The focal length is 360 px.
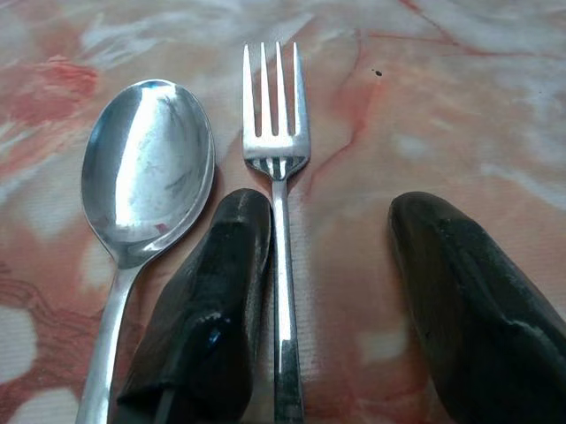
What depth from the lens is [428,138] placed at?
0.128 m

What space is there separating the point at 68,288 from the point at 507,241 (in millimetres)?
127

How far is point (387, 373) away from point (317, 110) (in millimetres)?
93

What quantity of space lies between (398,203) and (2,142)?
14.3cm

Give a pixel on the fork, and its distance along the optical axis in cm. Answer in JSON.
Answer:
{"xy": [279, 177], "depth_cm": 11.6}

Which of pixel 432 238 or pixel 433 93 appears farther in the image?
pixel 433 93

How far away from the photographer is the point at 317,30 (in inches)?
6.60

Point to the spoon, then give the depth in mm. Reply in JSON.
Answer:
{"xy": [146, 177], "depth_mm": 107}

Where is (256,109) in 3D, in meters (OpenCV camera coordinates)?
(-0.010, -0.038, 0.136)

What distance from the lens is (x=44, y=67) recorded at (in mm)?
159

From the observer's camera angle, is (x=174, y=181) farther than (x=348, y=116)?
No

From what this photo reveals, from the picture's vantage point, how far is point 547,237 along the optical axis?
0.345 feet

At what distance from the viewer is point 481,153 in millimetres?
124

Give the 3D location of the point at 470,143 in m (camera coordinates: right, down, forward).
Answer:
(0.068, -0.024, 0.127)

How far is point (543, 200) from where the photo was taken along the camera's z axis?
11.2cm

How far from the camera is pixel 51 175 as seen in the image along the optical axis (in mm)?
122

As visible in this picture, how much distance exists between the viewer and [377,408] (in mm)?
80

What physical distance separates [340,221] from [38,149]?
112 mm

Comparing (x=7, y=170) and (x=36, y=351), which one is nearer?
(x=36, y=351)
